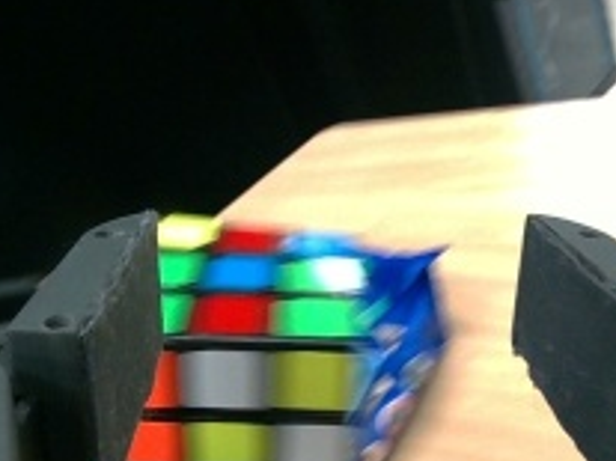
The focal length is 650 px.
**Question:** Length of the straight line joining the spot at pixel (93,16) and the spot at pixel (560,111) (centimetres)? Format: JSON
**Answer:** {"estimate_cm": 92.3}

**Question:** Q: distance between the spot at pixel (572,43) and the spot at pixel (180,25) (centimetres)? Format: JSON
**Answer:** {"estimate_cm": 110.1}

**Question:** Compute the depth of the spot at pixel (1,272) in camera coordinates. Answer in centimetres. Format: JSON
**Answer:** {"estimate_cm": 105.1}

